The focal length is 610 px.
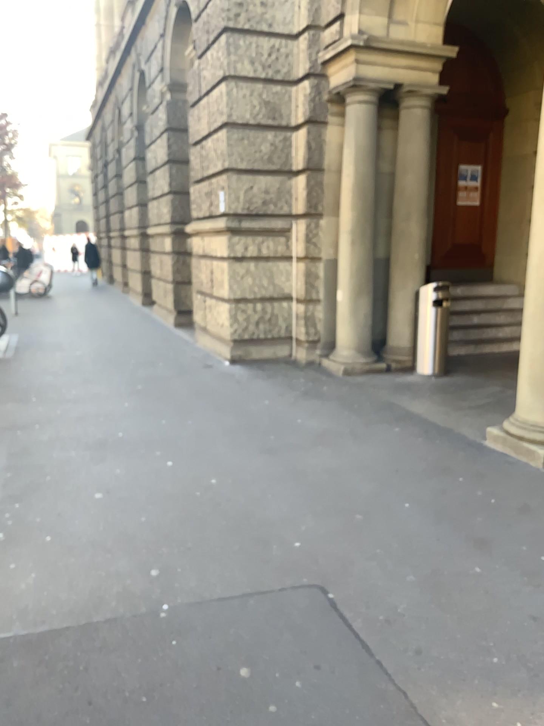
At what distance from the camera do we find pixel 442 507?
11.5ft

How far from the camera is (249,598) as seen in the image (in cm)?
264

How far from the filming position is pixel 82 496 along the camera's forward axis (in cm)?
361

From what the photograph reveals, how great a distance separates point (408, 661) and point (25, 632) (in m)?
1.48

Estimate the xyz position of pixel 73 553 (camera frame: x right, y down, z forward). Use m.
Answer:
(-0.96, 0.96, 2.97)

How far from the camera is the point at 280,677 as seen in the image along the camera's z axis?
2.17 metres

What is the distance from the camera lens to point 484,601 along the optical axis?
2637 millimetres

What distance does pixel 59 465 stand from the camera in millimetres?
4082

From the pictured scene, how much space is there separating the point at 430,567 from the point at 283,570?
701 mm

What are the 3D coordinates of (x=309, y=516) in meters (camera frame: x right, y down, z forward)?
(0.21, 0.90, 3.41)

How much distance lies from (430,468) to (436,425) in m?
0.89

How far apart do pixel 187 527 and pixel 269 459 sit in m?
1.10

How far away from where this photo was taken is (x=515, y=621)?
8.22 feet

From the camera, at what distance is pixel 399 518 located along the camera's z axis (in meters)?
3.38

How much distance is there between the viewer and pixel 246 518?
3.37 m

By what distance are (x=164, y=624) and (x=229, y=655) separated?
12.9 inches

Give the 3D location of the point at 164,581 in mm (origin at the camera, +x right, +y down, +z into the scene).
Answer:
(-481, 1022, 2756)
